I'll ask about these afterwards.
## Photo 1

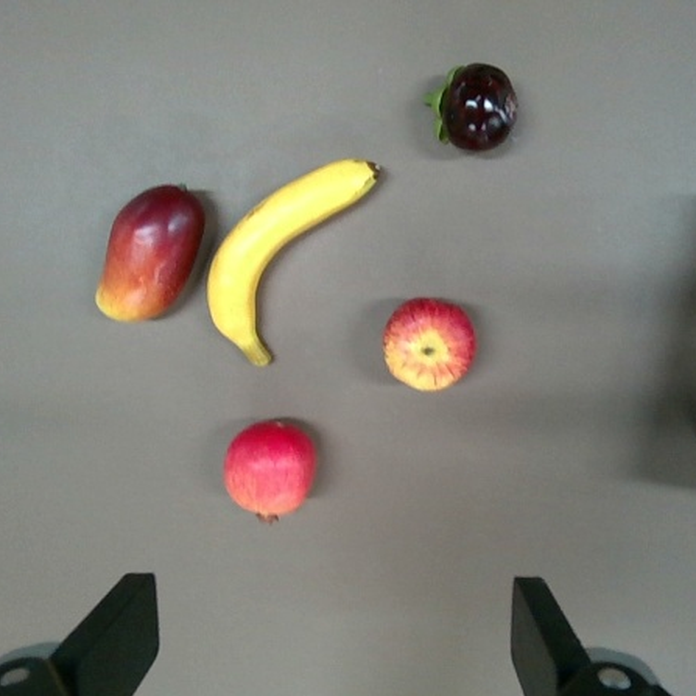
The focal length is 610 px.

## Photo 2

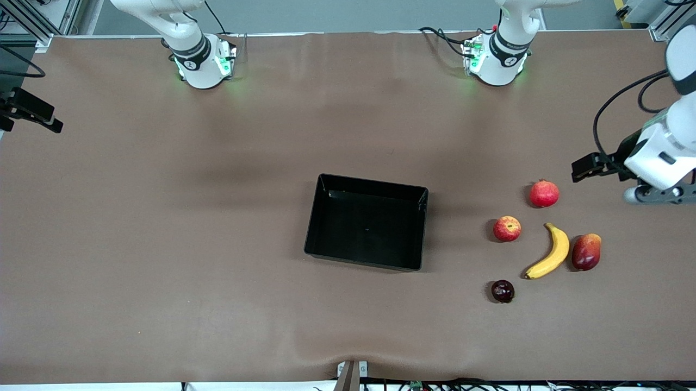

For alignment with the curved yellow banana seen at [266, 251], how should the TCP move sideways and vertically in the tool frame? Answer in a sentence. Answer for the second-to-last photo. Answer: Lining the jaws up with the curved yellow banana seen at [266, 251] requires a translation of 7.4 cm left and 13.7 cm up.
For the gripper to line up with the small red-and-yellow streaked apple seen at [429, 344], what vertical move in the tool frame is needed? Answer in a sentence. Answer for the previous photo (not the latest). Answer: In the wrist view, the vertical jog that puts the tool tip in line with the small red-and-yellow streaked apple seen at [429, 344] is 6.3 cm up.
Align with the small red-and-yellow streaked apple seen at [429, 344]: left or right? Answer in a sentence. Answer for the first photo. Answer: Relative to the gripper, the small red-and-yellow streaked apple seen at [429, 344] is on the right.
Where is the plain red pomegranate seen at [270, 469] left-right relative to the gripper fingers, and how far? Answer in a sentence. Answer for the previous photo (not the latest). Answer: The left-right offset of the plain red pomegranate seen at [270, 469] with respect to the end effector is 7.3 cm left.
